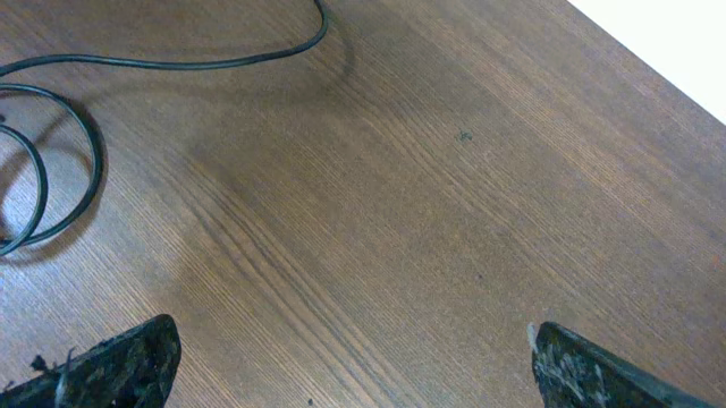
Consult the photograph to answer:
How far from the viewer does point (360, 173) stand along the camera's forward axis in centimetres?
31.8

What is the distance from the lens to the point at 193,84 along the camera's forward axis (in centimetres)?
32.5

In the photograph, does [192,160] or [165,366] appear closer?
[165,366]

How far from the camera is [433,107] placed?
0.34 m

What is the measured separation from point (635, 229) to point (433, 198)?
185mm

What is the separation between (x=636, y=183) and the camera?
337 millimetres

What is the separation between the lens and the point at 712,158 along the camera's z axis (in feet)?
1.15

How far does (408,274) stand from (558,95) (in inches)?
9.02

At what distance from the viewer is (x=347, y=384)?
27.5 centimetres

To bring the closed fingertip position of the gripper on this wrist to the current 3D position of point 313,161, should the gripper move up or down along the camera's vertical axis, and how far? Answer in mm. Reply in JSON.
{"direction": "up", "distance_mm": 71}

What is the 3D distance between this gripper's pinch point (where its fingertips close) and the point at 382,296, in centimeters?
20.4

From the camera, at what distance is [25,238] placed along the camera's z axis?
265 millimetres

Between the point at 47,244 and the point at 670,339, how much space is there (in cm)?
50.9

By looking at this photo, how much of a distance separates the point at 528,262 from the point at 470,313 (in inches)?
2.66

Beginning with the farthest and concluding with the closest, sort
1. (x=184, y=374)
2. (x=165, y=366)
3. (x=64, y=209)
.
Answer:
1. (x=64, y=209)
2. (x=184, y=374)
3. (x=165, y=366)

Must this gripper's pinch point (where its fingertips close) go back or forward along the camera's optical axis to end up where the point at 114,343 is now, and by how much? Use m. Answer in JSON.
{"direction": "back", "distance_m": 0.020}

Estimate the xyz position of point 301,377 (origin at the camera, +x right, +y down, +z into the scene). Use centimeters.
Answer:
(-4.4, 13.1, 27.4)

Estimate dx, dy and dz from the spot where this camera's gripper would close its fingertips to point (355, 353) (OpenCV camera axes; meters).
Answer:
(-0.003, 0.080, 0.187)

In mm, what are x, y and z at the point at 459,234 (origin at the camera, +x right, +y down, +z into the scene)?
(85, 26, 312)

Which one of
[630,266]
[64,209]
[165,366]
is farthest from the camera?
[630,266]

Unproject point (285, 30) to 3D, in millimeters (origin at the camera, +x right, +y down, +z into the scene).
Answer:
(-70, -164, 347)

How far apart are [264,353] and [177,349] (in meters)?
0.20

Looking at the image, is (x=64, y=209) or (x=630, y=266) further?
(x=630, y=266)

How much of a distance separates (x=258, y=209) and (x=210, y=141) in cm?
7.4

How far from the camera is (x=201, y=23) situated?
341mm

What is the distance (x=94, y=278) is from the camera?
11.00 inches
